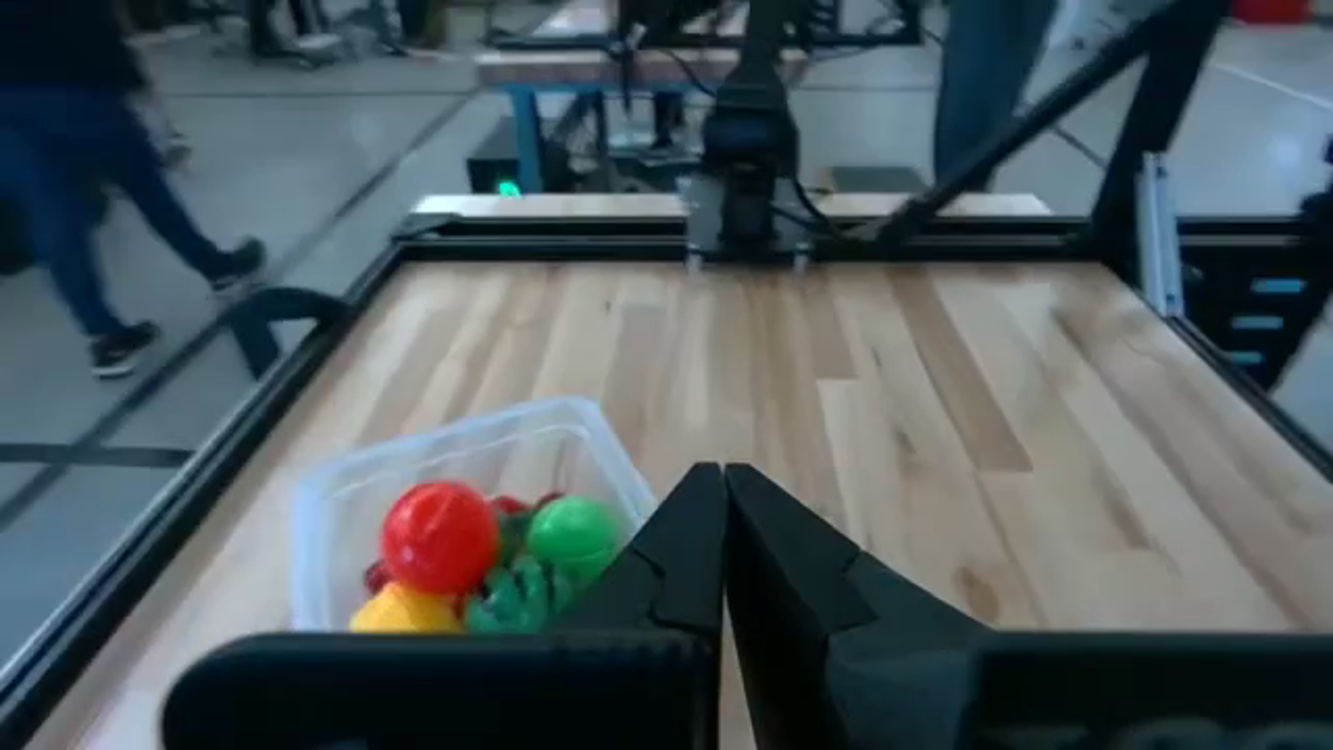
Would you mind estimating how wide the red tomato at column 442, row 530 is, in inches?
My estimate is 2.1 inches.
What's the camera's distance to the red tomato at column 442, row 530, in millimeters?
I'd estimate 310 millimeters.
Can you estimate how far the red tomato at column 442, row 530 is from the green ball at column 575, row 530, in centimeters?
Looks like 6.6 centimeters.
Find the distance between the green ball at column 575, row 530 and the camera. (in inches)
The green ball at column 575, row 530 sits about 13.5 inches away.
